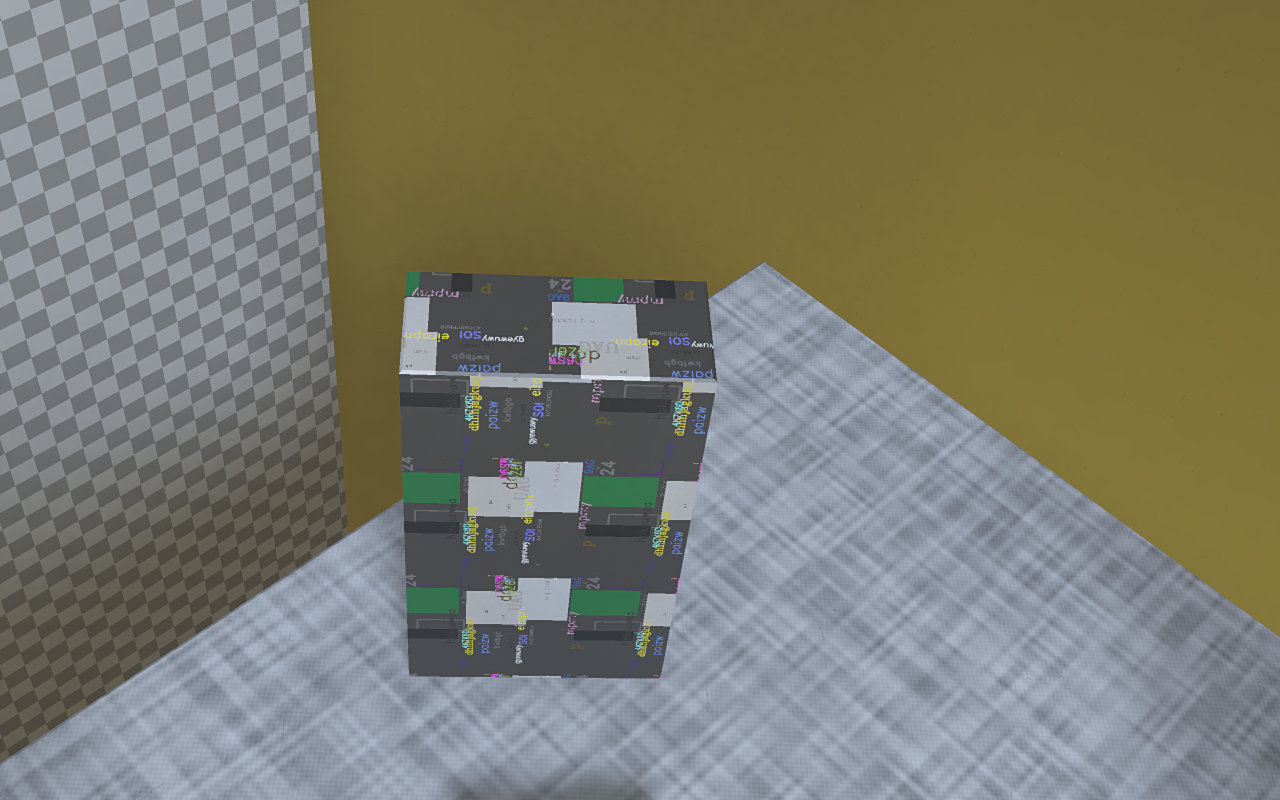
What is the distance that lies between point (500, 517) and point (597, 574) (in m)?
0.043

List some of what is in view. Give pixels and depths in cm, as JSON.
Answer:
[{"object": "box", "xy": [549, 469], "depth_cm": 46.6}]

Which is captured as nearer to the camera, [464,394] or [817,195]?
[464,394]

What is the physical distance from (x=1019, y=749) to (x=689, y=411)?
19.8 centimetres

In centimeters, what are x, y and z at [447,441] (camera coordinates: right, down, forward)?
(-5.6, 1.2, 45.4)

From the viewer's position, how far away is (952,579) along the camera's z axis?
1.966 ft

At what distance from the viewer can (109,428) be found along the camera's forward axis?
1.008m

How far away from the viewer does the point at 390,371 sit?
171.7cm

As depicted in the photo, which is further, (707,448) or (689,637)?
(707,448)

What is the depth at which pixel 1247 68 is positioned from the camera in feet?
7.405

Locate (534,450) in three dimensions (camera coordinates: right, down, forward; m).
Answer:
(-0.031, 0.015, 0.459)

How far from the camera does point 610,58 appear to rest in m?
2.132

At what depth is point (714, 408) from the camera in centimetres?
64.6

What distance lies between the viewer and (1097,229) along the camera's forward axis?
198.8cm

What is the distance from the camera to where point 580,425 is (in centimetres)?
45.1

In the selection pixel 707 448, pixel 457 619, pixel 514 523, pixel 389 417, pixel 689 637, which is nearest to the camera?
pixel 514 523

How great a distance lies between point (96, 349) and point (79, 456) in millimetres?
86

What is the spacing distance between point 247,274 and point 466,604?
0.557 meters
